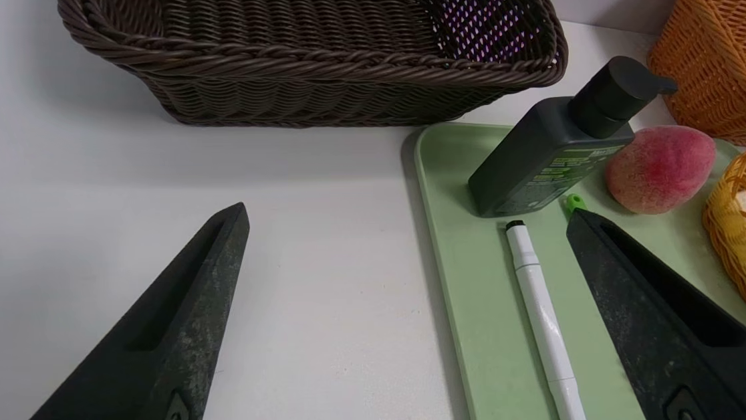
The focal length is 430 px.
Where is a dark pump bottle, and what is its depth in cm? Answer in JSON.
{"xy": [571, 132], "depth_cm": 25.2}
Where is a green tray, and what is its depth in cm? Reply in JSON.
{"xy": [511, 408], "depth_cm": 27.9}
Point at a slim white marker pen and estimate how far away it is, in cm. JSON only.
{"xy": [526, 264], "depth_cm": 31.4}
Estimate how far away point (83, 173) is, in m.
0.271
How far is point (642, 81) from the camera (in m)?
0.232
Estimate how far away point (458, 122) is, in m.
0.356
